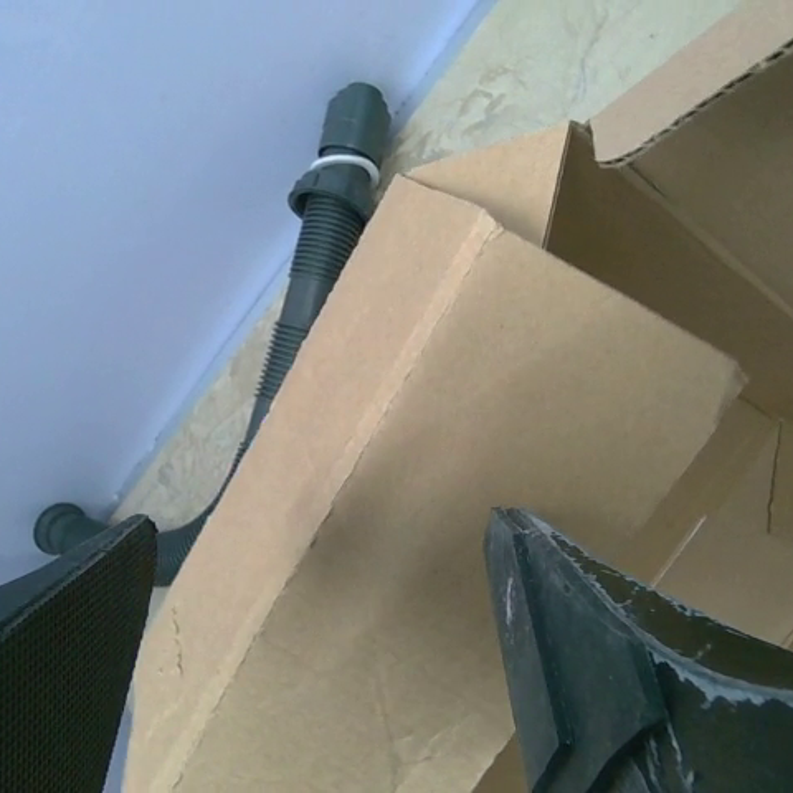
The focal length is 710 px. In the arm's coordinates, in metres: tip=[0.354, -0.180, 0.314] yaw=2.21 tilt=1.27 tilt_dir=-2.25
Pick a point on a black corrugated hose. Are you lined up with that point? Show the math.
Black corrugated hose: pixel (331, 194)
Where the gripper would land if lowered straight down: (335, 520)
Error right in the image ≈ -0.203 m
Error up in the image ≈ 0.300 m
Image right, in the arm's axes = (cos(yaw), sin(yaw)) = (cos(2.21), sin(2.21)) = (-0.597, 0.803)
Image up, in the arm's axes = (-sin(yaw), cos(yaw)) = (-0.803, -0.597)
Move = error right × image right + error up × image up = -0.203 × (-0.597, 0.803) + 0.300 × (-0.803, -0.597) = (-0.120, -0.342) m
New position = tip + move = (0.354, -0.180) + (-0.120, -0.342) = (0.234, -0.522) m
Length of the move = √((-0.120)² + (-0.342)²) = 0.362 m
Lined up (within 0.02 m)? 0.362 ≥ 0.02, so no
